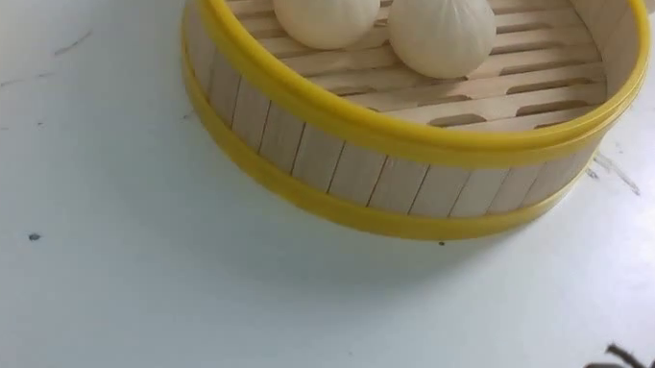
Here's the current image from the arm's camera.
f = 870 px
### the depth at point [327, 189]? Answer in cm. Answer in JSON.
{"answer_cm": 37.9}

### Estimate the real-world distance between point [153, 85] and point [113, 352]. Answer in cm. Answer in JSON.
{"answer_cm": 14.5}

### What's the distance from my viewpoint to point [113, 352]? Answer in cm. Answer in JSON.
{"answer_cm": 32.8}

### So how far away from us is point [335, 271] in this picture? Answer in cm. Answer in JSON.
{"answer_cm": 37.6}

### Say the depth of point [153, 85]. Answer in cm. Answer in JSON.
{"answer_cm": 42.0}

